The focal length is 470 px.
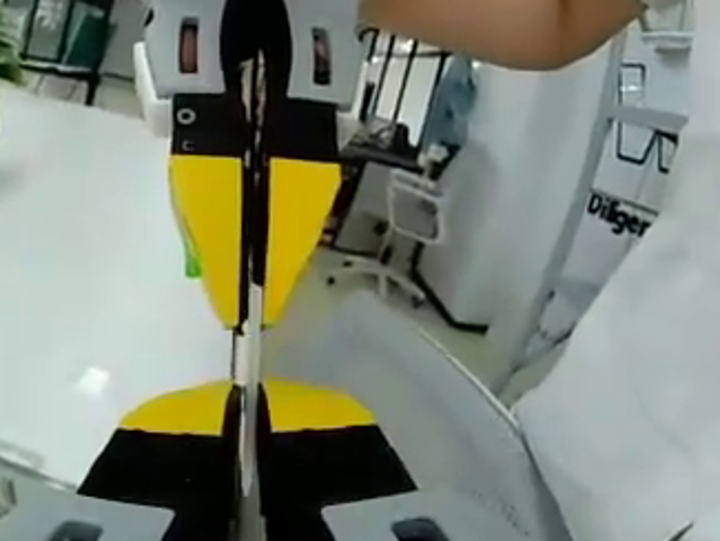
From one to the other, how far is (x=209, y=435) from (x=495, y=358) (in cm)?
237.3

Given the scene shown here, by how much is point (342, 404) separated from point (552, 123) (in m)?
2.31

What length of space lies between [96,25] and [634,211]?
2469mm

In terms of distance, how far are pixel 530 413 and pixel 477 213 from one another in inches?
94.59

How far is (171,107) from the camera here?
0.394 ft

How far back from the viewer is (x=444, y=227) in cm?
278.8

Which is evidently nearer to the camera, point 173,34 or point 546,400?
point 173,34

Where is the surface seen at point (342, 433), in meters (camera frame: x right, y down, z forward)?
(-0.002, 0.032, 0.087)

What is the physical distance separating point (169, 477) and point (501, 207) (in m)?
2.45

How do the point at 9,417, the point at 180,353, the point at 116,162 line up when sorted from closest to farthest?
the point at 9,417 < the point at 180,353 < the point at 116,162

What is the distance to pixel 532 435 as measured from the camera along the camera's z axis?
21.7cm

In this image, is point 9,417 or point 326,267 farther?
point 326,267

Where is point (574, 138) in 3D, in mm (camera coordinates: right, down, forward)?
(1013, -533, 1927)

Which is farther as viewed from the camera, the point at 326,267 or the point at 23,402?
the point at 326,267

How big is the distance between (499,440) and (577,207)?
1.30 m

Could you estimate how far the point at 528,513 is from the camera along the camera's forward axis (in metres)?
0.19

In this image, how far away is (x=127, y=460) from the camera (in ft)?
0.23

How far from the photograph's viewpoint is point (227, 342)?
0.48 metres

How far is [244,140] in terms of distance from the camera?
4.86 inches

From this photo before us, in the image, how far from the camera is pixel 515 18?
288 mm

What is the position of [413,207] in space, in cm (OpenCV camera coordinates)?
(30.2, -34.3, 259.8)

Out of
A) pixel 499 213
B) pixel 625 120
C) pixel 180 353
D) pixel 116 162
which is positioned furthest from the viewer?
pixel 499 213

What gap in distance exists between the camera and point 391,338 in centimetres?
31.7
